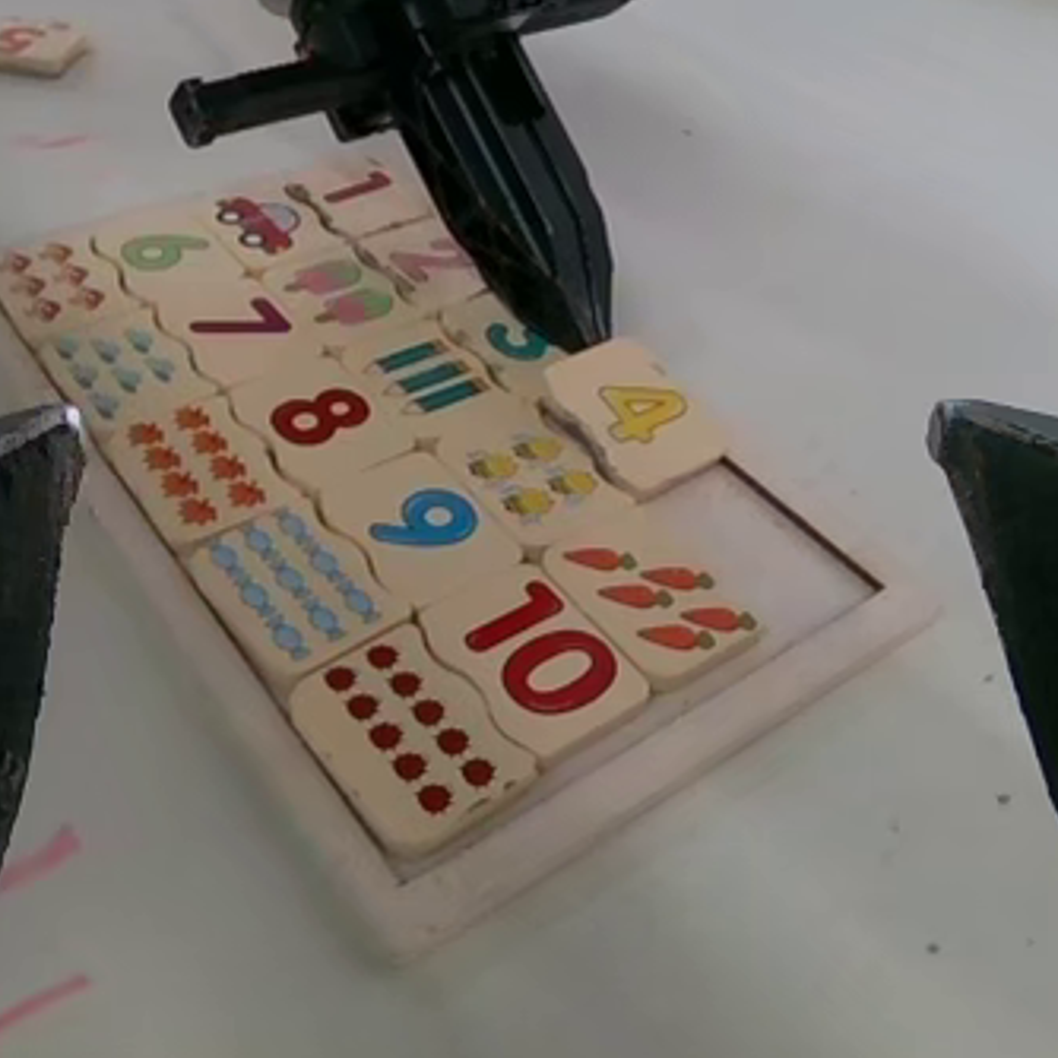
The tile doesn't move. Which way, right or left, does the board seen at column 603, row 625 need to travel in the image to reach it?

left

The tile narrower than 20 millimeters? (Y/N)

N

